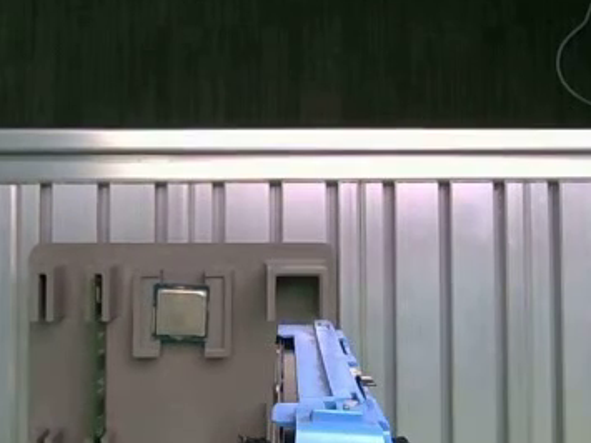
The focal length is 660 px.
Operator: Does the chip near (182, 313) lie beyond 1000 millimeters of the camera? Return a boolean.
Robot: False
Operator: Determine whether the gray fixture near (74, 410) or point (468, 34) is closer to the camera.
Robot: The gray fixture near (74, 410)
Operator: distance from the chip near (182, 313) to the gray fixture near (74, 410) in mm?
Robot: 99 millimeters
